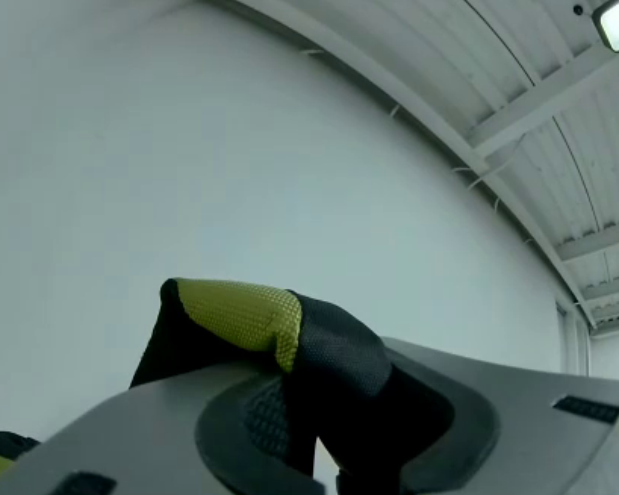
[request] For the spot at pixel 285,138 and the spot at pixel 479,283, which is farther from the camera? Use a full sentence.
[reply] Given the spot at pixel 285,138 and the spot at pixel 479,283, the farther one from the lens is the spot at pixel 479,283.
[request] Which object lies further away from the lens, the spot at pixel 536,300 or the spot at pixel 377,280? Use a full sentence.
[reply] Of the spot at pixel 536,300 and the spot at pixel 377,280, the one sitting further away is the spot at pixel 536,300.
[request] I need to know which is nearer the camera, the spot at pixel 161,205 or the spot at pixel 419,185. Use a full sentence.
[reply] Between the spot at pixel 419,185 and the spot at pixel 161,205, the nearer to the camera turns out to be the spot at pixel 161,205.
